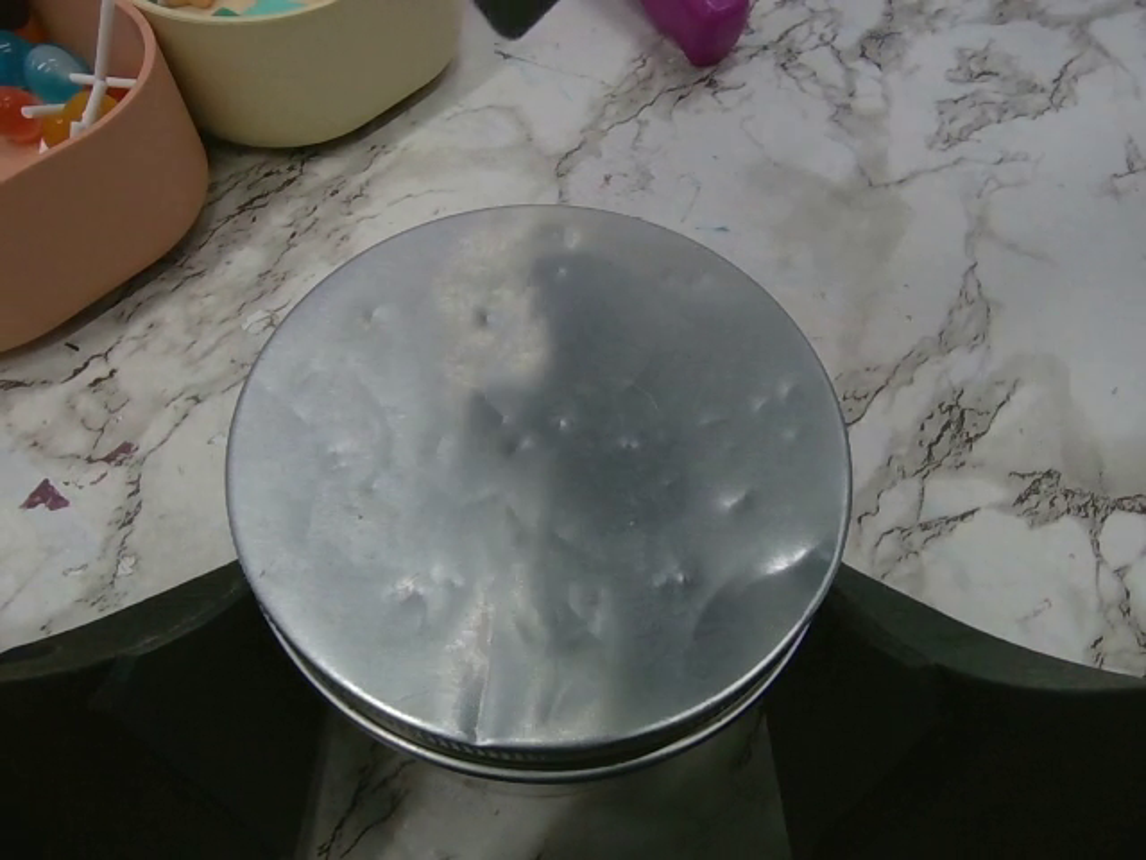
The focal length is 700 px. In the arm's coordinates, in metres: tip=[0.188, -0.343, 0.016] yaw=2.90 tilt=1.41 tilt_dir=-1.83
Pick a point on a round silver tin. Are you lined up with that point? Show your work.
Round silver tin: at (539, 473)
Going straight down, the gripper lands at: (547, 527)
Gap right in the image ≈ -0.002 m
Gap up in the image ≈ -0.018 m, ignoring height (the point only appears above the landing spot because of the viewpoint)
Image right, in the arm's axes = (cos(yaw), sin(yaw)) = (cos(2.90), sin(2.90)) = (-0.971, 0.239)
Image up, in the arm's axes = (-sin(yaw), cos(yaw)) = (-0.239, -0.971)
Move = gap right · image right + gap up · image up = -0.002 · (-0.971, 0.239) + (-0.018) · (-0.239, -0.971) = (0.006, 0.017) m
Target = tip + move = (0.188, -0.343) + (0.006, 0.017) = (0.194, -0.326) m
Distance to move = √(0.006² + 0.017²) = 0.018 m
Lined up (within 0.02 m)? 0.018 < 0.02, so yes
